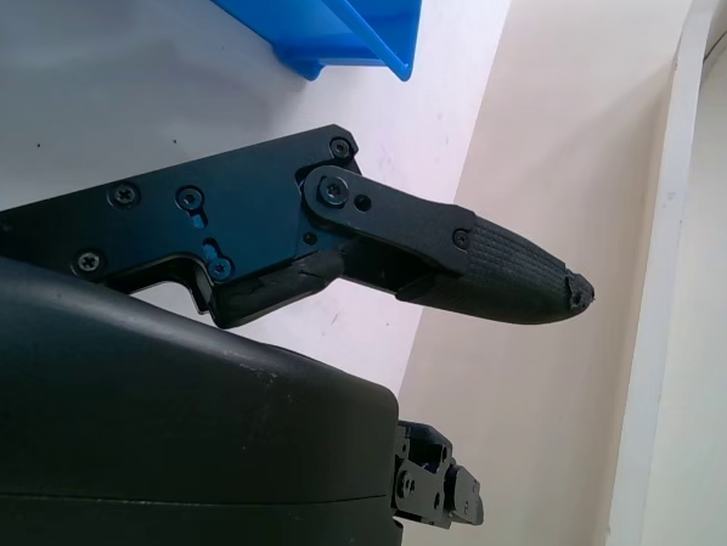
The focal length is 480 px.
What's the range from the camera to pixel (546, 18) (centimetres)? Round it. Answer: 78 centimetres
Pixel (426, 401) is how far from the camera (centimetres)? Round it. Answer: 67 centimetres
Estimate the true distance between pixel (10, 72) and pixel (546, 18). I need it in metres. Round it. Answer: 0.82 metres
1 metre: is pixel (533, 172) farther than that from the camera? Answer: no
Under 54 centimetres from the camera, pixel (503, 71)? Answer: no
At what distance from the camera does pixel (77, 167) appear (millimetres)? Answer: 194 millimetres
